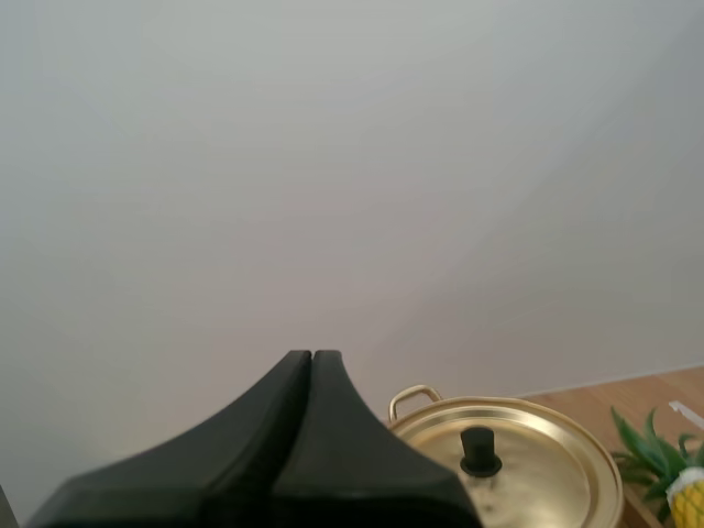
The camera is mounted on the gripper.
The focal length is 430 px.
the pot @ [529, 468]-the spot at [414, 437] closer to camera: the pot @ [529, 468]
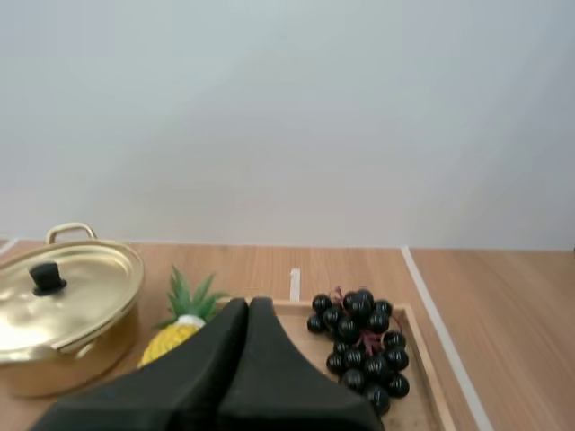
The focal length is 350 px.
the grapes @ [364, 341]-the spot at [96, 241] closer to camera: the grapes @ [364, 341]
